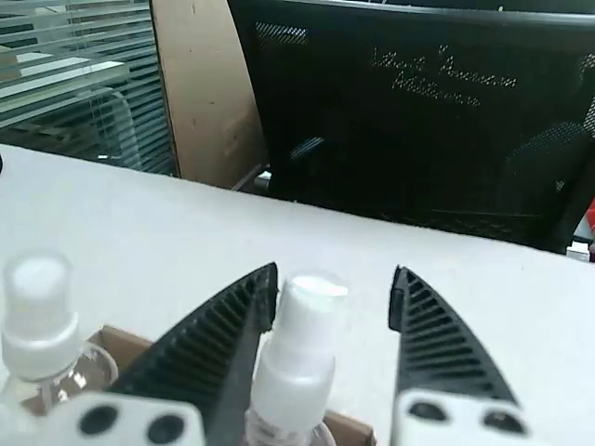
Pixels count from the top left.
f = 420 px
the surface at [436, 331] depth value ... 9.7 cm
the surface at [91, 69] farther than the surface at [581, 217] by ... 41.6 cm
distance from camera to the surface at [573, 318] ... 32.2 cm
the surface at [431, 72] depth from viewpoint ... 41.9 cm
